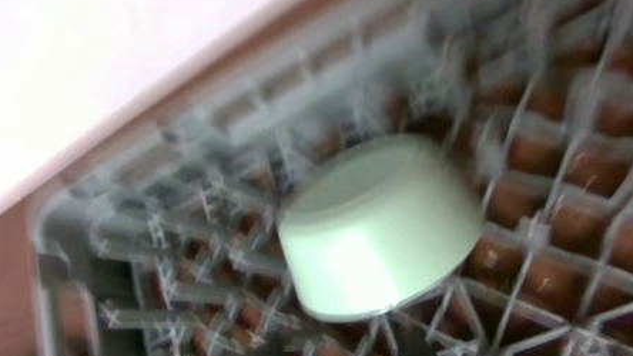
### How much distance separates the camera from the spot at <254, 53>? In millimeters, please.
Its depth is about 441 millimeters.

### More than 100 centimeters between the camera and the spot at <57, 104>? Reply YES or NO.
NO

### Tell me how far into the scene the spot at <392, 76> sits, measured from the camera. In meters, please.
Looks like 0.337 meters.

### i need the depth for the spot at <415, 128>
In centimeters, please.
34.3 centimeters or so.

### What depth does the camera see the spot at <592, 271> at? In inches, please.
About 10.5 inches.

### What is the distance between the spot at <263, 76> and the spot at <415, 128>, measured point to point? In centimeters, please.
Best guess: 11.9 centimeters.

